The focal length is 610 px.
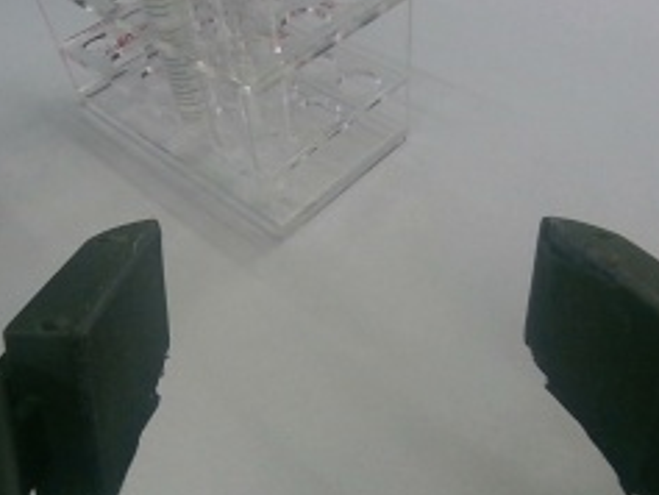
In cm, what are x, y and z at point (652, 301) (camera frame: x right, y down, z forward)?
(4.0, 0.7, 7.6)

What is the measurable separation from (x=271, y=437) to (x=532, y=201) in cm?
13.9

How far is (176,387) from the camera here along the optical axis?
0.660 ft

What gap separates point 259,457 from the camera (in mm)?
184

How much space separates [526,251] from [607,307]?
151mm

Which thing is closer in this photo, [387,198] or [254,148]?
[254,148]

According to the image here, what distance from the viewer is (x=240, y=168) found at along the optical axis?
24.2cm

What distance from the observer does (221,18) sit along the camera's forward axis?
0.219 metres

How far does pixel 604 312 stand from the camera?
0.084m

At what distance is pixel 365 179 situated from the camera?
26.1 cm

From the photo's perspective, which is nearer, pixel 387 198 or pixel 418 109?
pixel 387 198

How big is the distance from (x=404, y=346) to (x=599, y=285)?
12.5 cm

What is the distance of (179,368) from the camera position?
0.207 meters

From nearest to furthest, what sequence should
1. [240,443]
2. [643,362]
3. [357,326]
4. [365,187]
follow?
[643,362], [240,443], [357,326], [365,187]

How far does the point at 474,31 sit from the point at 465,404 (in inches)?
8.50

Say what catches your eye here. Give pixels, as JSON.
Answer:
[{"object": "acrylic rack", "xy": [243, 70]}]

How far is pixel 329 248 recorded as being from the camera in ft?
0.778

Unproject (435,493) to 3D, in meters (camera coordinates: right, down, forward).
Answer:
(0.031, 0.072, 0.174)
